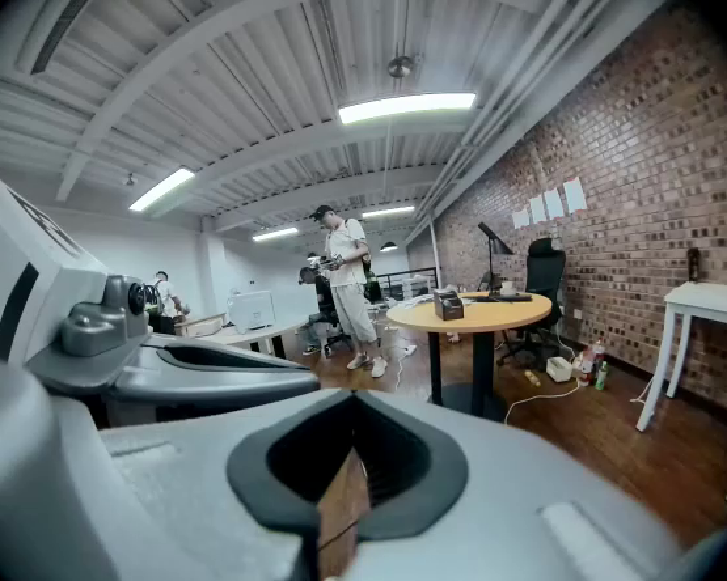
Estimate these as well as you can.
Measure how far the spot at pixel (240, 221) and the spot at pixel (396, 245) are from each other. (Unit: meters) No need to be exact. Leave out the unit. 4.1
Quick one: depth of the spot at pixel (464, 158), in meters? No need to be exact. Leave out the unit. 2.7
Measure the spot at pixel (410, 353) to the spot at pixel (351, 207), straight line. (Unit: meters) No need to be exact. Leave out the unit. 4.4
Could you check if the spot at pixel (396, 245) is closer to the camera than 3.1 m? No.
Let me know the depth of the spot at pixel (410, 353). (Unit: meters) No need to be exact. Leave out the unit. 2.4
